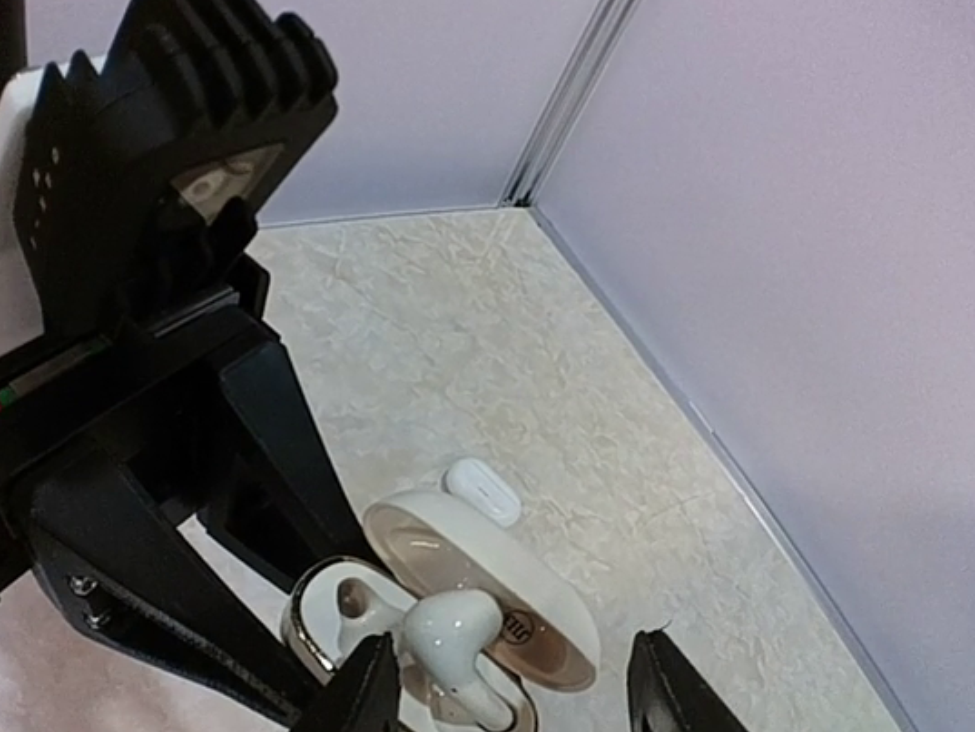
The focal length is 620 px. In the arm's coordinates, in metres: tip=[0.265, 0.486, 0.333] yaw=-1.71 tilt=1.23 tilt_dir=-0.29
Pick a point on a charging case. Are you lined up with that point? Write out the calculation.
Charging case: at (436, 545)
Going straight down, the gripper lands at: (491, 677)
Error right in the image ≈ -0.013 m
Error up in the image ≈ 0.021 m
Image right, in the arm's axes = (cos(yaw), sin(yaw)) = (cos(-1.71), sin(-1.71)) = (-0.139, -0.990)
Image up, in the arm's axes = (-sin(yaw), cos(yaw)) = (0.990, -0.139)
Move = error right × image right + error up × image up = -0.013 × (-0.139, -0.990) + 0.021 × (0.990, -0.139) = (0.023, 0.010) m
Target = tip + move = (0.265, 0.486) + (0.023, 0.010) = (0.288, 0.496) m
Distance to move = √(0.023² + 0.010²) = 0.025 m
Lined up (within 0.02 m)? 0.025 ≥ 0.02, so no
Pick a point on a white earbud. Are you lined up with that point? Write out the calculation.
White earbud: at (456, 623)
Going straight down, the gripper lands at: (491, 677)
Error right in the image ≈ -0.010 m
Error up in the image ≈ 0.007 m
Image right, in the arm's axes = (cos(yaw), sin(yaw)) = (cos(-1.71), sin(-1.71)) = (-0.139, -0.990)
Image up, in the arm's axes = (-sin(yaw), cos(yaw)) = (0.990, -0.139)
Move = error right × image right + error up × image up = -0.010 × (-0.139, -0.990) + 0.007 × (0.990, -0.139) = (0.008, 0.009) m
Target = tip + move = (0.265, 0.486) + (0.008, 0.009) = (0.273, 0.495) m
Distance to move = √(0.008² + 0.009²) = 0.012 m
Lined up (within 0.02 m)? 0.012 < 0.02, so yes
